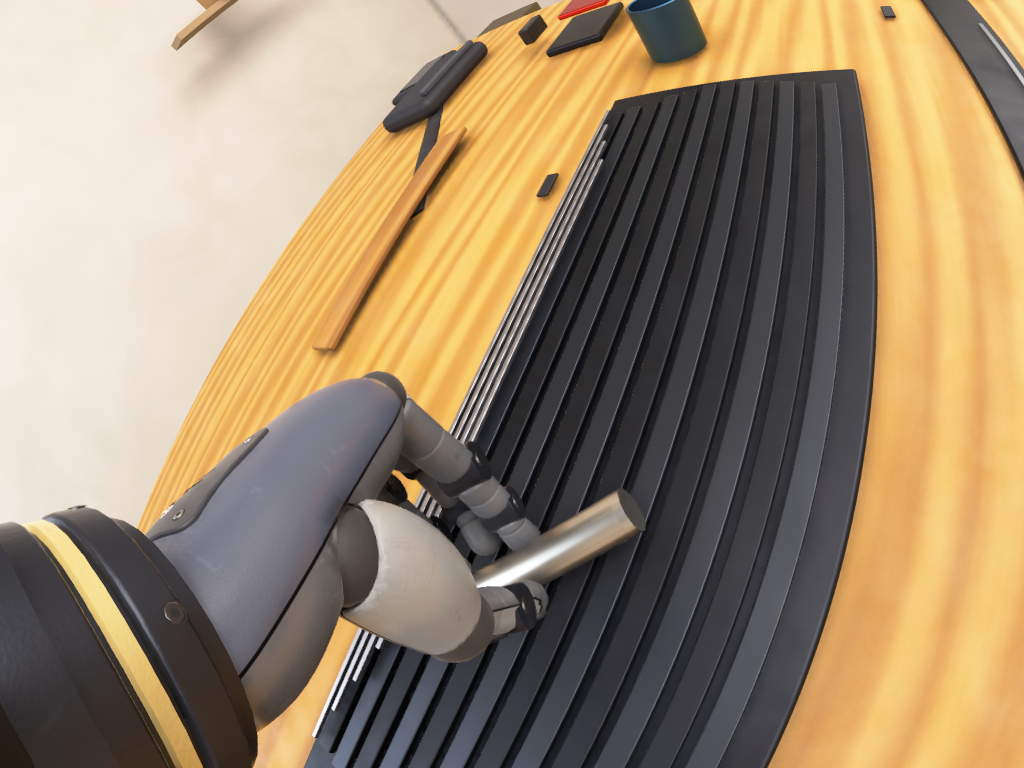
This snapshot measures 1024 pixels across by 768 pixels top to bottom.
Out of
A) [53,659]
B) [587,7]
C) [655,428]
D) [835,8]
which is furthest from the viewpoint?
[587,7]

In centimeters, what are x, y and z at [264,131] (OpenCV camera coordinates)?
(-96.1, -98.1, 157.0)

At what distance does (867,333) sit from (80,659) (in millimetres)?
259

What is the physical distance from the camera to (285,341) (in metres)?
0.553

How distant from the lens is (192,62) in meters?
1.277

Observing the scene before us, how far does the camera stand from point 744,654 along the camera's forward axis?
146 mm

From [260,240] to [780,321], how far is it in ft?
6.139

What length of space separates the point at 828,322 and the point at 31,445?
192.5 cm

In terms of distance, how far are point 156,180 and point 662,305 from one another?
1806 millimetres

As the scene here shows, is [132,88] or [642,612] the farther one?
[132,88]

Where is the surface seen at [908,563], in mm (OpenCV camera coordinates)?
(155, 70, 139)

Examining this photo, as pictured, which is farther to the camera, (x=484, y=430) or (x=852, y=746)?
(x=484, y=430)

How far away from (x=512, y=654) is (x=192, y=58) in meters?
2.082

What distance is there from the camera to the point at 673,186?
0.946 feet

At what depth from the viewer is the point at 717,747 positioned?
13.2 centimetres

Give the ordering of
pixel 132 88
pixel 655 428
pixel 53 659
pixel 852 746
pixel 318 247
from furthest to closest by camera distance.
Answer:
1. pixel 132 88
2. pixel 318 247
3. pixel 655 428
4. pixel 852 746
5. pixel 53 659

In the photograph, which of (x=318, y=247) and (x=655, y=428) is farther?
(x=318, y=247)

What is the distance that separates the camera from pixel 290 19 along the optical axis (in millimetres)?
1521

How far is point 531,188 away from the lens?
0.415 metres

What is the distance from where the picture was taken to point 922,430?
6.23 inches

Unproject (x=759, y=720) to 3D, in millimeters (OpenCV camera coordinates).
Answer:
(89, 121, 132)

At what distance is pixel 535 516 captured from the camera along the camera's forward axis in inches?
8.94
